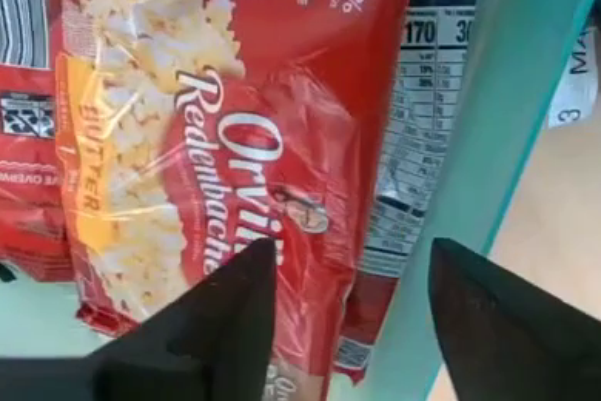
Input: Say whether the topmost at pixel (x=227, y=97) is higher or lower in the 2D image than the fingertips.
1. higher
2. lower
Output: 1
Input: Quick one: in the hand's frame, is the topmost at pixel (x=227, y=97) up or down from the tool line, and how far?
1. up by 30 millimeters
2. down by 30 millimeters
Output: 1
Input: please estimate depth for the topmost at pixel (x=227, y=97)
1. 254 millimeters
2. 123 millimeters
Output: 2
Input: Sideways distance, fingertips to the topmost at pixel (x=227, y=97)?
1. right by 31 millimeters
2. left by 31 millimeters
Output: 2
